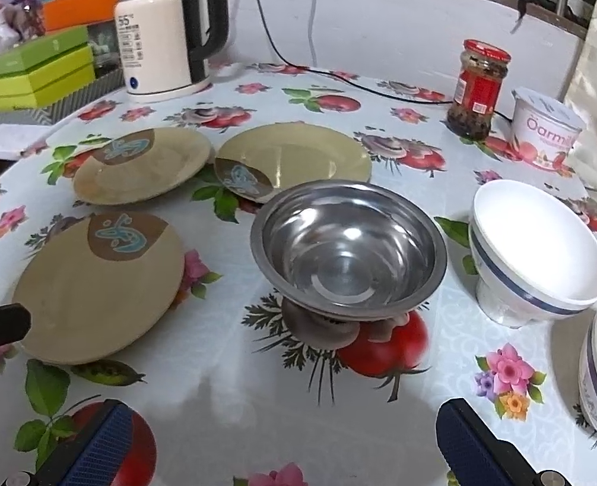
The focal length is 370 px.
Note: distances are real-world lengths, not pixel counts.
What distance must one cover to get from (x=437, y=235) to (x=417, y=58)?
563 millimetres

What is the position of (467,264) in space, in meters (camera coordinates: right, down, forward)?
(0.139, 0.014, 0.279)

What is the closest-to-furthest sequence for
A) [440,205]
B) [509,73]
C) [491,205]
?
[491,205] < [440,205] < [509,73]

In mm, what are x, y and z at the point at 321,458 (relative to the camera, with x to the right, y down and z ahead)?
(13, 113, 169)

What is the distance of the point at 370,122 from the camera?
463 mm

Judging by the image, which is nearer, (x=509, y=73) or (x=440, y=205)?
(x=440, y=205)

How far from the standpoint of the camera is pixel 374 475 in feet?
0.534

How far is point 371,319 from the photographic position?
0.633 feet

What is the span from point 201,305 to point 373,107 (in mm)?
399

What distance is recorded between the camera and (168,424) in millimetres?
179

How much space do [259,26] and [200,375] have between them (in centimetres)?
75.4

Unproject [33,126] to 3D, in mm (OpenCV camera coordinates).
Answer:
(-471, -232, 514)

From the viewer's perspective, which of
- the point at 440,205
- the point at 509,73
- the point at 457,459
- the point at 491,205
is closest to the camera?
the point at 457,459

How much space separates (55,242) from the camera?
270 mm

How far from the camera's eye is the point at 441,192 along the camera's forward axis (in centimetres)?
35.1

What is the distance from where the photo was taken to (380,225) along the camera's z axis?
0.273 metres

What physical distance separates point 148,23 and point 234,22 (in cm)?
33.7

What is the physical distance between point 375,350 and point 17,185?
46.1 centimetres

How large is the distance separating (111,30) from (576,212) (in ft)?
2.903

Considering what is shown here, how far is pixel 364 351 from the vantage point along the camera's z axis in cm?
21.9

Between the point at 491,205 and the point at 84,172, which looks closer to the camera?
the point at 491,205

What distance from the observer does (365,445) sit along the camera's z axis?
0.574ft

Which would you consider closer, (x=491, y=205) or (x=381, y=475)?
(x=381, y=475)
